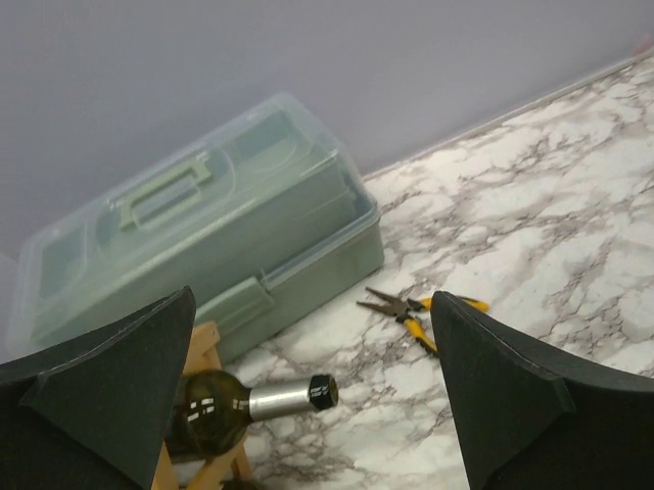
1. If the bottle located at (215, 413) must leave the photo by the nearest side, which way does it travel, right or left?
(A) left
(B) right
A
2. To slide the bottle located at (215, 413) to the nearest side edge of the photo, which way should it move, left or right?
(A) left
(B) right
A
